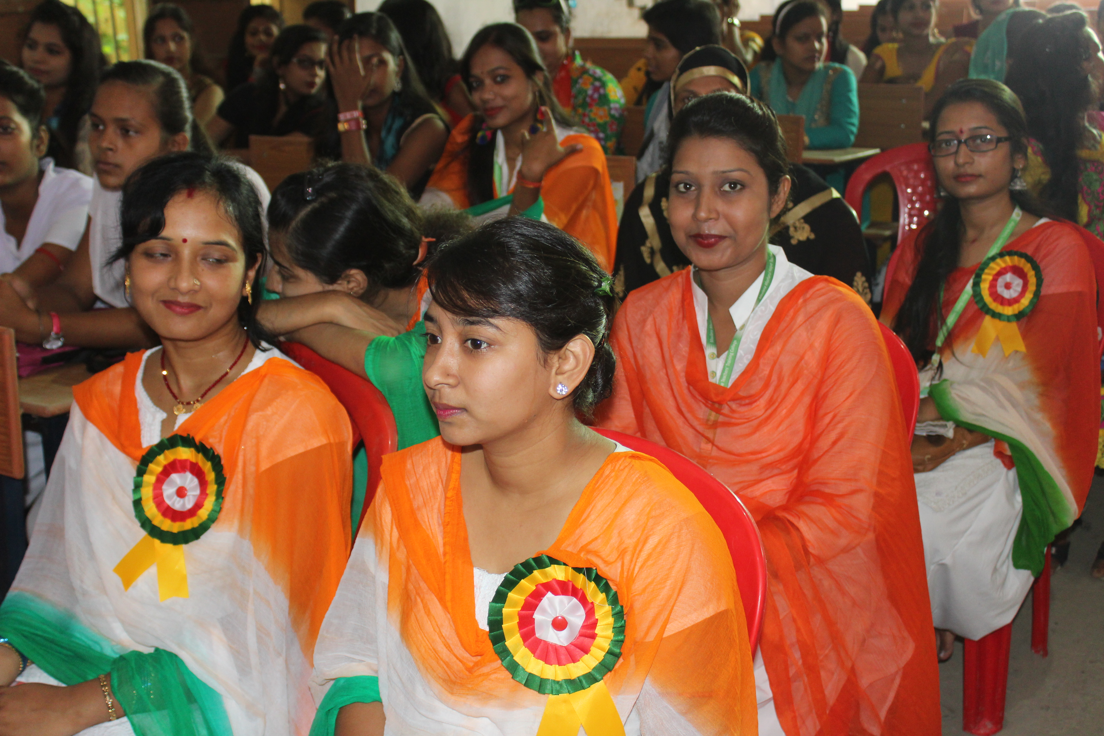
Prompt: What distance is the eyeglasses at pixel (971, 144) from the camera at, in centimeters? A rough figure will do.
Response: 213 centimeters

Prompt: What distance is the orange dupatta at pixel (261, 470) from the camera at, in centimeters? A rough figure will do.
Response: 163 centimeters

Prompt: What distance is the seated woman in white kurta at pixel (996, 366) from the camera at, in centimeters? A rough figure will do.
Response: 208 centimeters

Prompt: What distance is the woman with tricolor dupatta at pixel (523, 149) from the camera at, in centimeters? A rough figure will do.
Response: 269 centimeters

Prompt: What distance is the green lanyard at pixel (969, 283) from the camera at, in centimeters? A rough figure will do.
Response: 215 centimeters

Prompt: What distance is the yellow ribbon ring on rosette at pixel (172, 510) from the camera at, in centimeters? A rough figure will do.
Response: 163 centimeters

